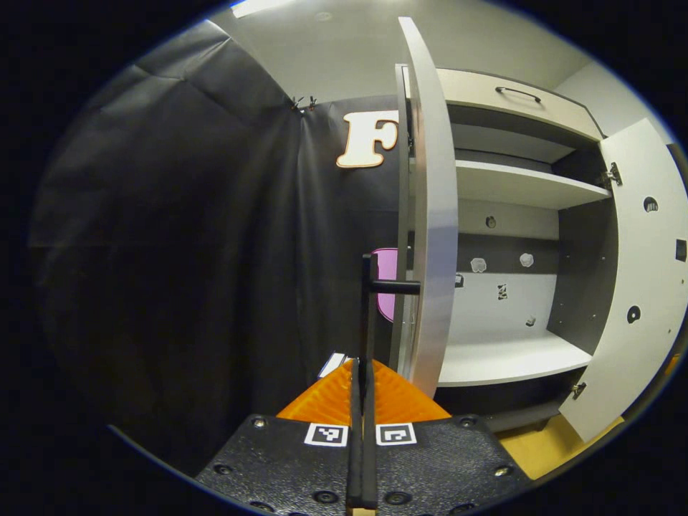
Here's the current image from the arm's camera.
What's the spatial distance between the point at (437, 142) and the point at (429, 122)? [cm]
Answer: 2.0 centimeters
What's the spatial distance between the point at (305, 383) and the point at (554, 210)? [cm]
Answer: 119.4 centimeters
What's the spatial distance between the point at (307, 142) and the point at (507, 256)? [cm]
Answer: 89.4 centimeters
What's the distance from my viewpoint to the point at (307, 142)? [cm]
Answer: 85.4 centimeters
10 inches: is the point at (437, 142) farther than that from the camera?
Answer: no
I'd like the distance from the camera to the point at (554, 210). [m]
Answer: 0.467 meters
